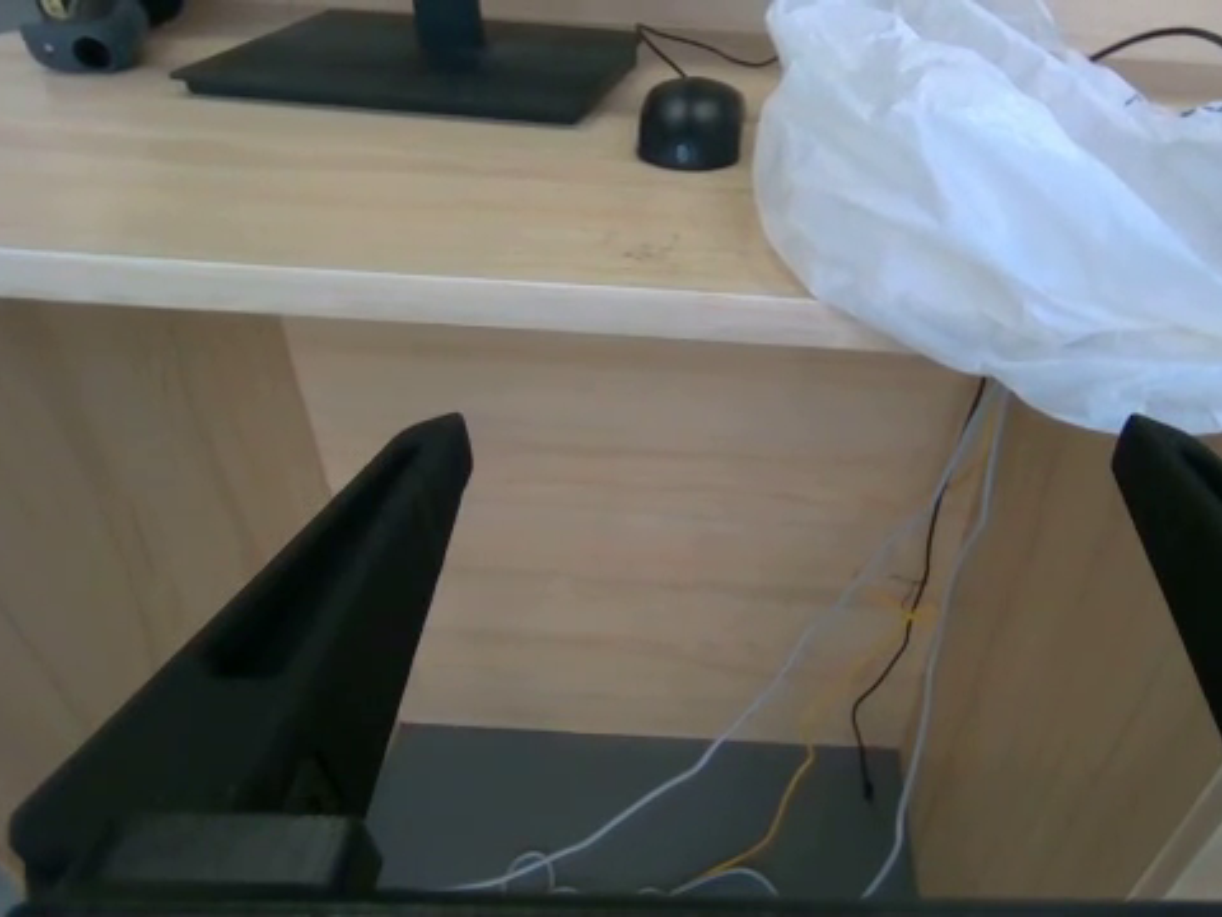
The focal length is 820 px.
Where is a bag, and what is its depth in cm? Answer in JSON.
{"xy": [1149, 258], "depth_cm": 22.2}
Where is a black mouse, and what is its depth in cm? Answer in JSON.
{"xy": [691, 136], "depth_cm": 39.3}
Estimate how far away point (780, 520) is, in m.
0.92
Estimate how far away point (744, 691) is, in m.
1.10
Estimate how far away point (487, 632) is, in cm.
105.6
